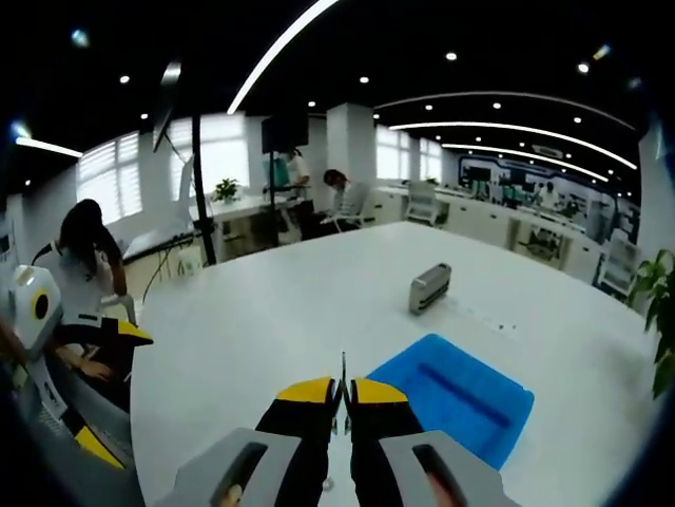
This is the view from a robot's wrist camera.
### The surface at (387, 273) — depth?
I'd estimate 54.7 cm.

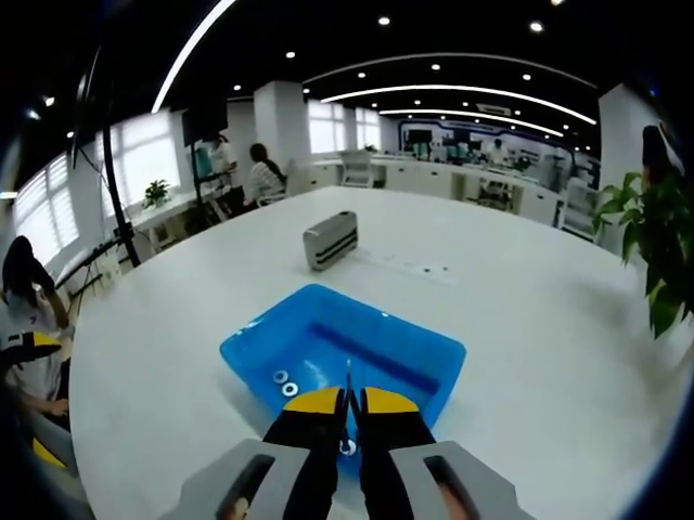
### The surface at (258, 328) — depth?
I'd estimate 19.5 cm.

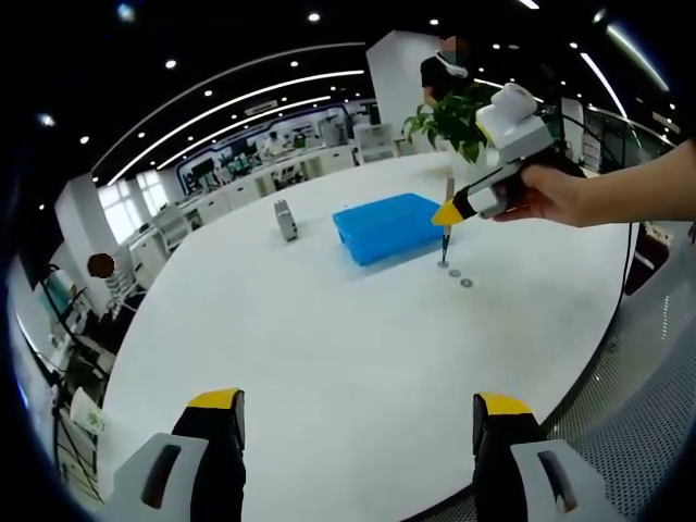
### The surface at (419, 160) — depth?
I'd estimate 94.2 cm.

